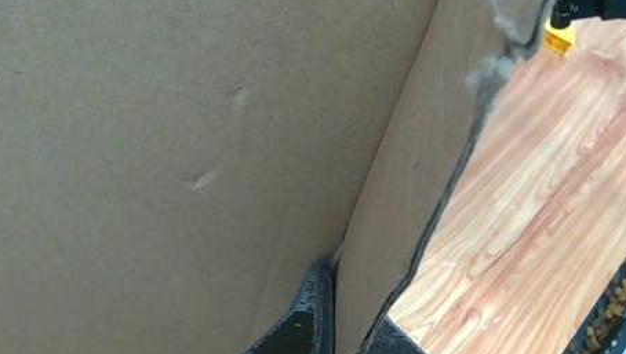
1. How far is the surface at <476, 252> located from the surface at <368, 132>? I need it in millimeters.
~287 millimeters
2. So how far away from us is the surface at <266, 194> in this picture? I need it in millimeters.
~138 millimeters
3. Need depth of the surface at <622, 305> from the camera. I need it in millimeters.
~406 millimeters
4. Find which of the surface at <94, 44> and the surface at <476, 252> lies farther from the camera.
The surface at <476, 252>
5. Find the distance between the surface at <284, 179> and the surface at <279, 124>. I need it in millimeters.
~14 millimeters
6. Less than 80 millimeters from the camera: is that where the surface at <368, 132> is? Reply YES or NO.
NO
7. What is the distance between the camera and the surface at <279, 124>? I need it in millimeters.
~129 millimeters
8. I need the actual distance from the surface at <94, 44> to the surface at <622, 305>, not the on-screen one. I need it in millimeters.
~403 millimeters
